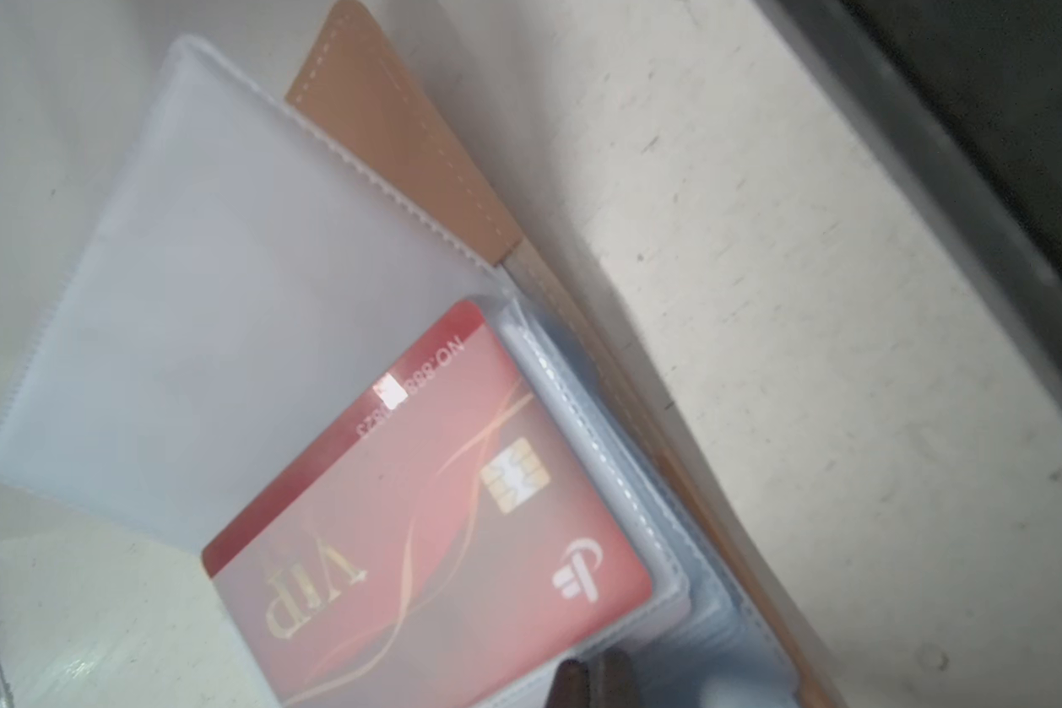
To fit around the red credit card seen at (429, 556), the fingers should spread 5 centimetres.
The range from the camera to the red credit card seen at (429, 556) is 10 centimetres.
